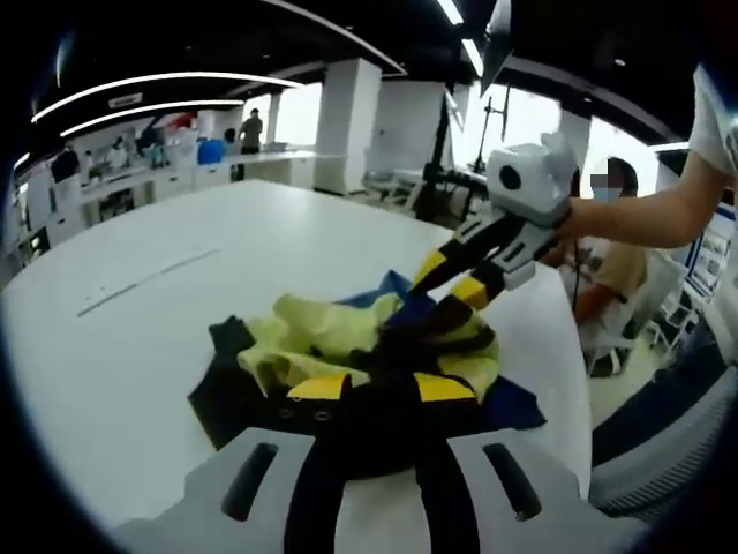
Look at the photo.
Operator: Give me the range from the camera to the spot at pixel x=452, y=83. Report lengths in m. Answer in a sentence.
Robot: The z-distance from the camera to the spot at pixel x=452, y=83 is 3.22 metres.
Operator: Depth ordering question: the spot at pixel x=219, y=343 in front of the spot at pixel x=255, y=97 relative to the camera? (Y/N)
Robot: Y
Operator: Compute the depth of the spot at pixel x=341, y=163 in camera coordinates. Report lengths in m. Tell me briefly.
Robot: The spot at pixel x=341, y=163 sits 3.45 metres from the camera.
Operator: Which is nearer to the camera, would you say: the spot at pixel x=230, y=174 or the spot at pixel x=292, y=114? Answer in a sentence.
Robot: Of the spot at pixel x=230, y=174 and the spot at pixel x=292, y=114, the one in front from the camera's view is the spot at pixel x=230, y=174.
Operator: How far from the camera would you say the spot at pixel x=314, y=285 is? Report lengths in m. Answer in a sentence.
Robot: The camera's distance to the spot at pixel x=314, y=285 comes out to 0.30 metres.
